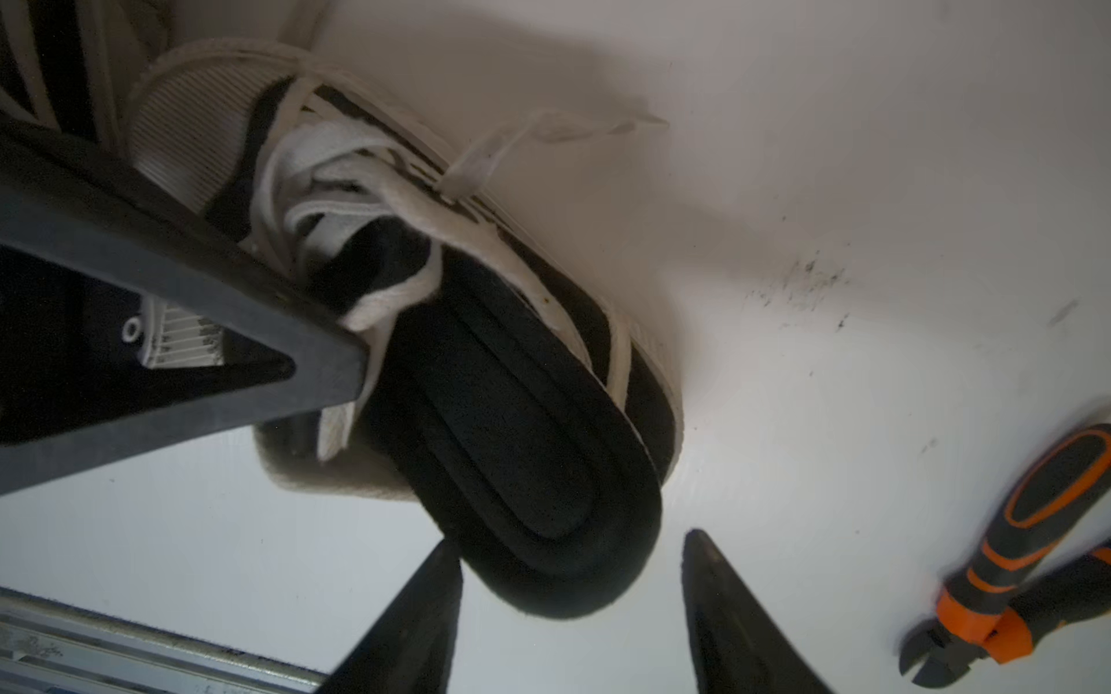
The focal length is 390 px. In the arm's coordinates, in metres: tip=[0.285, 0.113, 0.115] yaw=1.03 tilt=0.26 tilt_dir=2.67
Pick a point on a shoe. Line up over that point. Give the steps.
Shoe: at (526, 391)
Going straight down, the gripper lands at: (567, 403)
Error right in the picture: about -0.013 m
Error up in the picture: about 0.031 m
Picture right, in the arm's axes = (cos(yaw), sin(yaw)) = (cos(1.03), sin(1.03)) = (0.515, 0.857)
Picture up, in the arm's axes = (-sin(yaw), cos(yaw)) = (-0.857, 0.515)
Move = error right * picture right + error up * picture up = -0.013 * (0.515, 0.857) + 0.031 * (-0.857, 0.515) = (-0.033, 0.005) m
Target = tip + move = (0.285, 0.113) + (-0.033, 0.005) = (0.252, 0.118) m
Distance to move = sqrt((-0.033)^2 + 0.005^2) = 0.033 m
Lined up already (within 0.02 m)? 0.033 >= 0.02, so no
